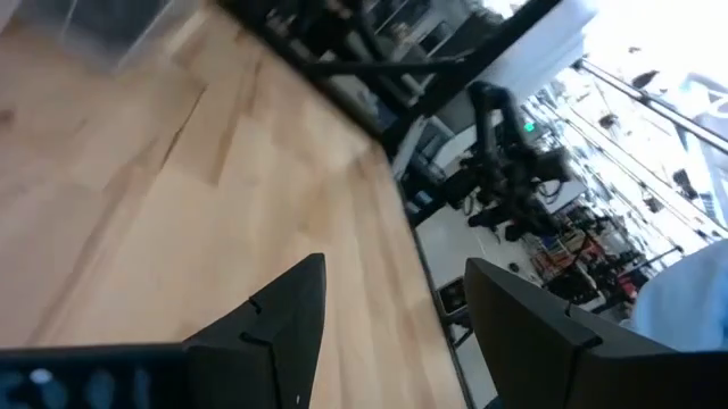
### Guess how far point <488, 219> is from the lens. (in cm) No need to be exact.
80 cm

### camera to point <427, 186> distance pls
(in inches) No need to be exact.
34 in

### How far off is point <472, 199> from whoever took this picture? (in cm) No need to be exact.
85 cm

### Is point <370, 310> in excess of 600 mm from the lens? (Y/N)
N

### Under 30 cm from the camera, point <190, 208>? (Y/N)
Y

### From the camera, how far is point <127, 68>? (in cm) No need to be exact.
26 cm

